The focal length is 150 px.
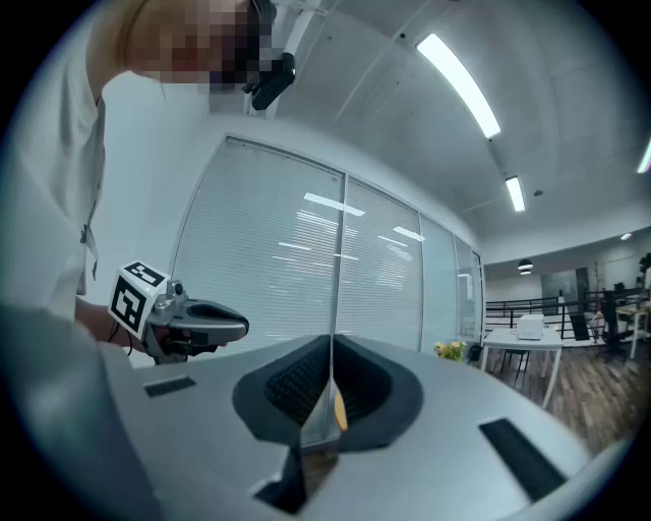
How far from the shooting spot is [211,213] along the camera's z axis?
2.690 ft

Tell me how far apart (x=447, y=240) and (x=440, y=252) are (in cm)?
37.0

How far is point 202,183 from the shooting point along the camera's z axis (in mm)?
810

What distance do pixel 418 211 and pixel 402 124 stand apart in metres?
1.327

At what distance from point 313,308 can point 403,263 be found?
1013 millimetres

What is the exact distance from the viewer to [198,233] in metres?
0.774

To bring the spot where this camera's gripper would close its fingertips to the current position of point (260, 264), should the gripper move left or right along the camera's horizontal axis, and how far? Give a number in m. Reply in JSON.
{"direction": "left", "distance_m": 0.422}

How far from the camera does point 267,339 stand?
86.1 centimetres

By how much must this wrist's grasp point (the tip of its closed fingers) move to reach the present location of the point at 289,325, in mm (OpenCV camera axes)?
(-250, 373, 828)

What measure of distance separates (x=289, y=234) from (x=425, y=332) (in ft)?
5.822

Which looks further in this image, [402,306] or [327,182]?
[402,306]

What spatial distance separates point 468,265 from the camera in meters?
2.387

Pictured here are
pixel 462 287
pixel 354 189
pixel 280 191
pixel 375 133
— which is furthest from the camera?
pixel 462 287

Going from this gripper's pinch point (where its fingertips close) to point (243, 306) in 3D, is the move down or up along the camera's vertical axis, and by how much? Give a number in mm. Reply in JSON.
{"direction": "down", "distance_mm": 232}

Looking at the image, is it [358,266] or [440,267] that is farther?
[440,267]

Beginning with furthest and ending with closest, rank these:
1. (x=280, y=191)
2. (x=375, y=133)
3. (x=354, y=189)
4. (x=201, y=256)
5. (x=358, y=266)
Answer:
1. (x=375, y=133)
2. (x=354, y=189)
3. (x=358, y=266)
4. (x=280, y=191)
5. (x=201, y=256)

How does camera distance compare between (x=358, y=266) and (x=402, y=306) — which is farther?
(x=402, y=306)

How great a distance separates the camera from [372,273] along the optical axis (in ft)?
4.174

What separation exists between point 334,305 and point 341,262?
1.082 ft

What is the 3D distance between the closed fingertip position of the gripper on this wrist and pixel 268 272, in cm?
90.7

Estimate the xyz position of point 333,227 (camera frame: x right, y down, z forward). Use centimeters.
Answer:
(3.3, -25.2, 118.3)

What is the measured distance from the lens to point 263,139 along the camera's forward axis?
1.033 m

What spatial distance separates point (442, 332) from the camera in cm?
168.4

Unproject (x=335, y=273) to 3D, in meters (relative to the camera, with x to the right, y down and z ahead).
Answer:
(0.046, 0.101, 1.128)

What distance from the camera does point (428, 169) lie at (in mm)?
2194

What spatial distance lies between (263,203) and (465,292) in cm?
326.6

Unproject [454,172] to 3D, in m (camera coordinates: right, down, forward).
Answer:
(2.381, -1.658, 2.200)
